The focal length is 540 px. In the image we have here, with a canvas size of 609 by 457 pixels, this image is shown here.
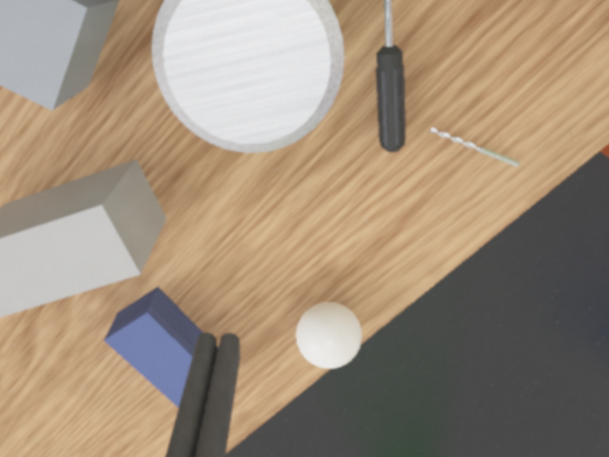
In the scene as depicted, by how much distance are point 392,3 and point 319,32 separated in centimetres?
14.0

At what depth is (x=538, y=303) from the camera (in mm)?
1410

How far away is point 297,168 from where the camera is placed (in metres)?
0.304

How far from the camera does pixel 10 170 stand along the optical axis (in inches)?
11.88

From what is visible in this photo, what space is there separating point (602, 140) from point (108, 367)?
1.100 feet

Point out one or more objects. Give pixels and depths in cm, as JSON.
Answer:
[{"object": "can", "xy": [248, 51], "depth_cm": 14.7}, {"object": "block", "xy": [60, 241], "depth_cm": 25.3}, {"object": "screwdriver", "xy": [390, 78], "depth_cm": 27.0}, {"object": "ball", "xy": [329, 334], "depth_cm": 31.3}]

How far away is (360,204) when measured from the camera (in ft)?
1.033

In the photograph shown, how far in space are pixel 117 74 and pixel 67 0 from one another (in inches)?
2.40

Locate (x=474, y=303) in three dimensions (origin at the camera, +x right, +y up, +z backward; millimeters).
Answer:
(439, -194, -1407)

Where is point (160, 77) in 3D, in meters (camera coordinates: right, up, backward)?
(-0.040, 0.042, -0.152)

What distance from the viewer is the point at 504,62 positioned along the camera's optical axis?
11.04 inches

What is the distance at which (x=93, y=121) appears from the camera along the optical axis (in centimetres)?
29.0

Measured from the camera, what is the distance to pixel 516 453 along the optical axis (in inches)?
65.51

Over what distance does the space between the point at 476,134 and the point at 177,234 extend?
0.179m

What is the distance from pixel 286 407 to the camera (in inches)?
61.44
